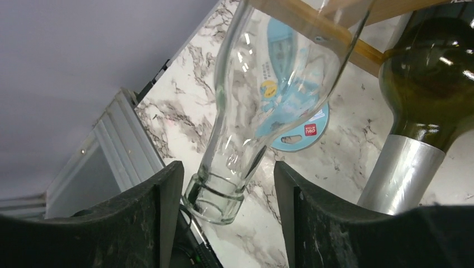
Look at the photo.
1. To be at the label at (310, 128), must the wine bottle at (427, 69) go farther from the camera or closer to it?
farther
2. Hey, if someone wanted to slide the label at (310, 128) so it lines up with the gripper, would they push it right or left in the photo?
left
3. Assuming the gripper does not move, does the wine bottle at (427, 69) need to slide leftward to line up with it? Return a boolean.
True
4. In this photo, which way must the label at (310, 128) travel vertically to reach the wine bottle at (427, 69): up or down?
up
